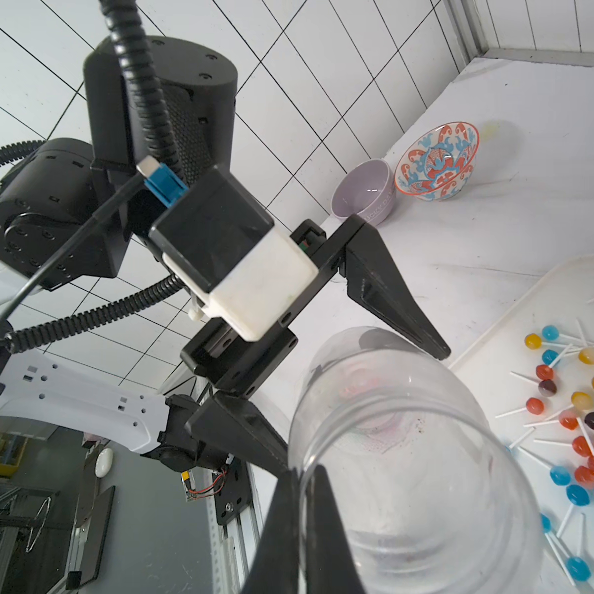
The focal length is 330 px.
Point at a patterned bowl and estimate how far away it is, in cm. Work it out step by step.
Pixel: (436, 166)
Edges: (424, 200), (449, 122)
Apparent size = sqrt((449 - 424)^2 + (200 - 122)^2) = 82 px
True size: about 12.2 cm
Distance from the camera = focal length * true size / apparent size = 330 * 12.2 / 82 = 49.1 cm
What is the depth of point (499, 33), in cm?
56.6
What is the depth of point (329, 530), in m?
0.070
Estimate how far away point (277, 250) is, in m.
0.100
